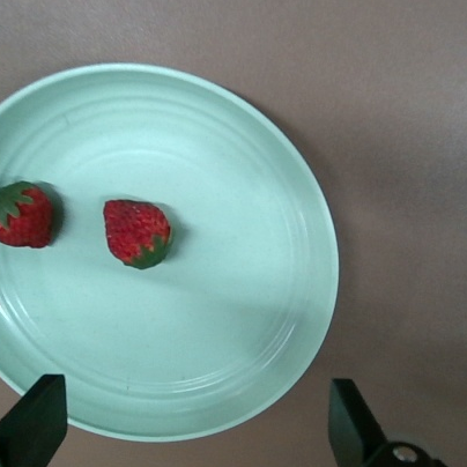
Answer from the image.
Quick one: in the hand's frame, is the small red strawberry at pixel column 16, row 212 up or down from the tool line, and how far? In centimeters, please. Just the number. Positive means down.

-6.8

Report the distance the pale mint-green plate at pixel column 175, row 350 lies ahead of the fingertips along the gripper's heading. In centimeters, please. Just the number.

9.0

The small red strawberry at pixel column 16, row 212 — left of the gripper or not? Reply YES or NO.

YES

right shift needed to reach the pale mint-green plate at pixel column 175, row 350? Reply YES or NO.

NO

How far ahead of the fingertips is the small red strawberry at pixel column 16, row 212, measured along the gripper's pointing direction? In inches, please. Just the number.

2.1

